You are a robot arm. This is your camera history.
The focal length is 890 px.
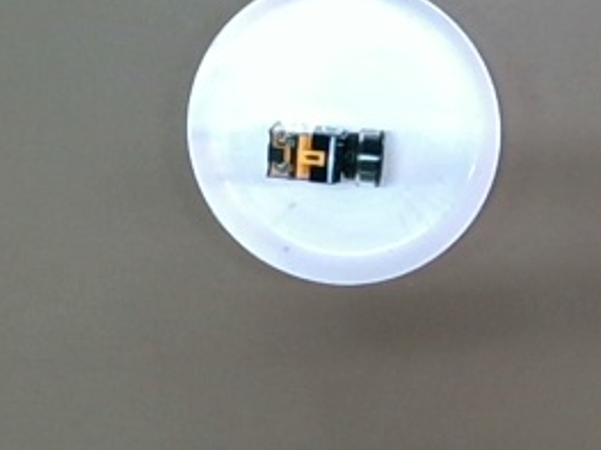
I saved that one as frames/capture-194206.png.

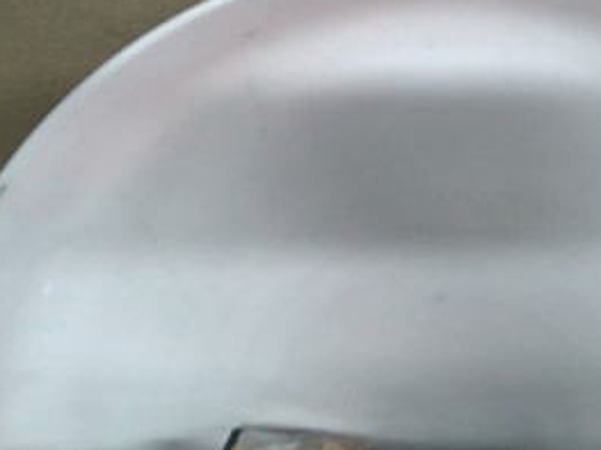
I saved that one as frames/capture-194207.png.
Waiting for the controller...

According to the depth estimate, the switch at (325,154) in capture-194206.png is 515 millimeters from the camera.
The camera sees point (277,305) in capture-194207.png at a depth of 164 millimeters.
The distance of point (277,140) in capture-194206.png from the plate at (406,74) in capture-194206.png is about 87 millimeters.
